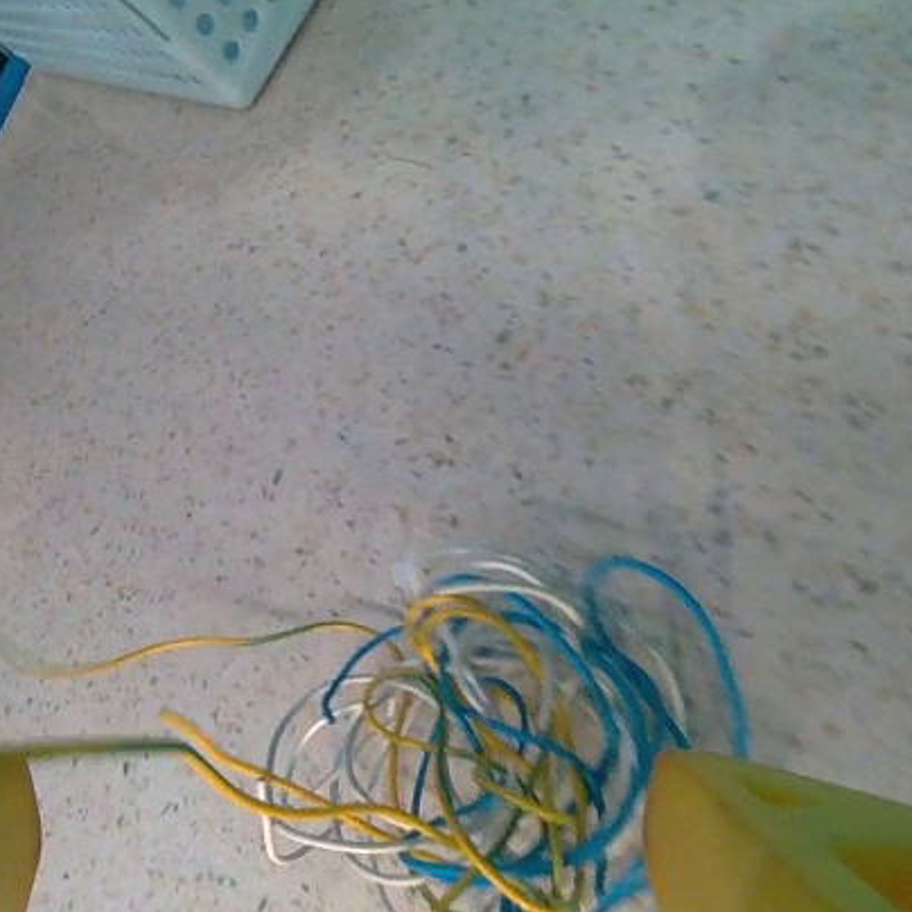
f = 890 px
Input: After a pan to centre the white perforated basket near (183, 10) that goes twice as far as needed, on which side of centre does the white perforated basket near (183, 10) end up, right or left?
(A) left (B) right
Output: (B) right
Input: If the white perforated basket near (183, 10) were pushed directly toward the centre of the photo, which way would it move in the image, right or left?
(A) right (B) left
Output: (A) right
